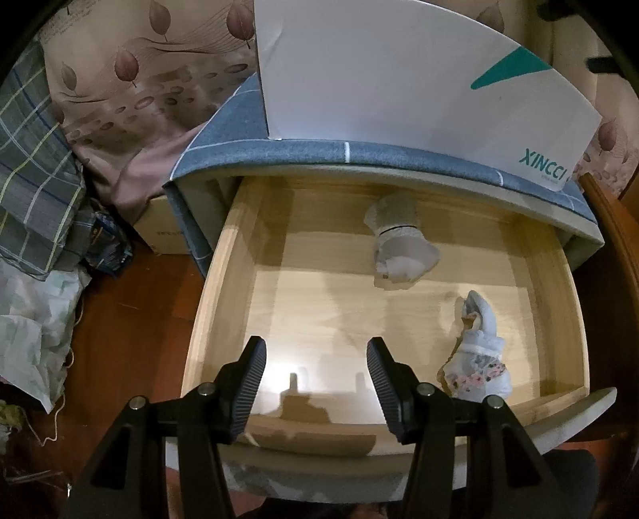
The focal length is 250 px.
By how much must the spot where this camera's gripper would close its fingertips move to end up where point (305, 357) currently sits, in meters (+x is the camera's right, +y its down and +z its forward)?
(-0.011, 0.051, 0.110)

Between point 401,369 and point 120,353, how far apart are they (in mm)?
790

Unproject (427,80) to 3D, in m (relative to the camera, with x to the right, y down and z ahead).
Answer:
(0.074, -0.128, 0.112)

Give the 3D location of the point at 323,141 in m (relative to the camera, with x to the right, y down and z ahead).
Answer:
(0.005, -0.096, 0.161)

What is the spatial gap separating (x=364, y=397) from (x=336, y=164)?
0.212 m

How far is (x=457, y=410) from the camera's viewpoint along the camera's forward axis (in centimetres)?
6.6

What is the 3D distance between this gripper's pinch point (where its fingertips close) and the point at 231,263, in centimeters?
11.9

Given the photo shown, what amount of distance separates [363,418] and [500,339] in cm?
16.7

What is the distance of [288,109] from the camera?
0.475 feet

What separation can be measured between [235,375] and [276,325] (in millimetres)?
169

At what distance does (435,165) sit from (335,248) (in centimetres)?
16.5

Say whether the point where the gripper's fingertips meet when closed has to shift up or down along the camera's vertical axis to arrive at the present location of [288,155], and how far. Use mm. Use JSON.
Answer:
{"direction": "up", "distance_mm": 115}

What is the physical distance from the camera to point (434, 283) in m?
0.275

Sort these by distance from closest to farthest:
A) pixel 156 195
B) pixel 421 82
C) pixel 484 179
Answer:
pixel 421 82 < pixel 484 179 < pixel 156 195

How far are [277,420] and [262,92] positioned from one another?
268mm

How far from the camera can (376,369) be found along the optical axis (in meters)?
0.103

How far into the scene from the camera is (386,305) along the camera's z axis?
0.869 feet

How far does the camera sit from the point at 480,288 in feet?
0.887

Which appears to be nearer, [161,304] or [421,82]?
[421,82]

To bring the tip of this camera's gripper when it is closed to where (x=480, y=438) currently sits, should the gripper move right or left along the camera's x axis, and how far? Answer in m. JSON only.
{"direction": "right", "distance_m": 0.055}

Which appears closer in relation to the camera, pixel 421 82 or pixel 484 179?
pixel 421 82

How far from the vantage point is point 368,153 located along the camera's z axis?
154mm

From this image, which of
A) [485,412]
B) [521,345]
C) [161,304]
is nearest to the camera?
[485,412]

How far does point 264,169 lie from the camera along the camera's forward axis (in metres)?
0.160

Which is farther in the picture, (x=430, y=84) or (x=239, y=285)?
(x=239, y=285)

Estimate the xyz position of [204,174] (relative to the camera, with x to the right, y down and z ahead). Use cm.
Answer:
(-8.4, -7.4, 16.1)

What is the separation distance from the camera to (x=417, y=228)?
0.880 ft
